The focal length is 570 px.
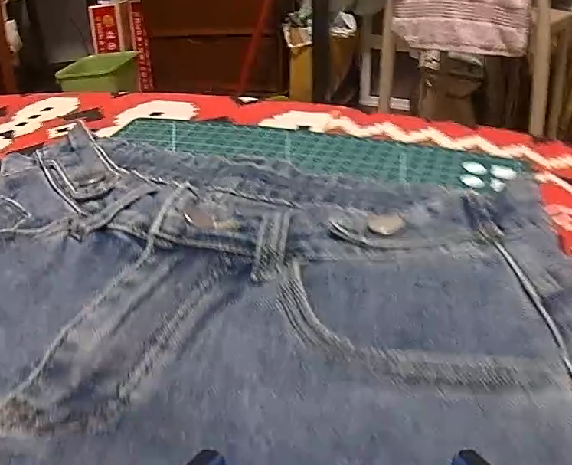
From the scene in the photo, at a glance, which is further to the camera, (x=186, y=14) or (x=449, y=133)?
(x=186, y=14)

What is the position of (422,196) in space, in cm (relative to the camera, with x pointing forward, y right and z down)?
(29.7, 7.1, -2.0)

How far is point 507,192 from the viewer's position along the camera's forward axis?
27.4 cm

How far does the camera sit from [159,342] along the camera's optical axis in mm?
203

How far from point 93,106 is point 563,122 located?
3.888ft

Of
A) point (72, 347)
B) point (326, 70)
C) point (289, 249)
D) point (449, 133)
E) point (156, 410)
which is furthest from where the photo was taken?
point (326, 70)

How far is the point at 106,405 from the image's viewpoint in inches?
7.06

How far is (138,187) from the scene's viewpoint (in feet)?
1.000

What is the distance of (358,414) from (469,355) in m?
0.048

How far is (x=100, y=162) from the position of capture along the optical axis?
1.135 ft

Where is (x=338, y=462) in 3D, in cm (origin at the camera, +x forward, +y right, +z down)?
(15.7, 1.5, 6.7)

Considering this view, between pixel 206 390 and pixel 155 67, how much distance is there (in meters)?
1.778

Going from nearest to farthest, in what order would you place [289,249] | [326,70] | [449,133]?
[289,249] < [449,133] < [326,70]

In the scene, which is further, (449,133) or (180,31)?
(180,31)

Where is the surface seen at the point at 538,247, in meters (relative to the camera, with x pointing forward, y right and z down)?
(0.234, 0.110, 0.004)

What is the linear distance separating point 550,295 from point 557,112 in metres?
1.229

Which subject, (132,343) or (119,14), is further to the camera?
(119,14)

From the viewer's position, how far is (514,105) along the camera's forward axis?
1.384 metres

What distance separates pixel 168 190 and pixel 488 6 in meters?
0.815

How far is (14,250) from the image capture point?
0.875ft

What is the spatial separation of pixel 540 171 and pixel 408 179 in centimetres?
9.5

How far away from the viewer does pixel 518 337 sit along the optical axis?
19.6cm

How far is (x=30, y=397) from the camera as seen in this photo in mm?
183
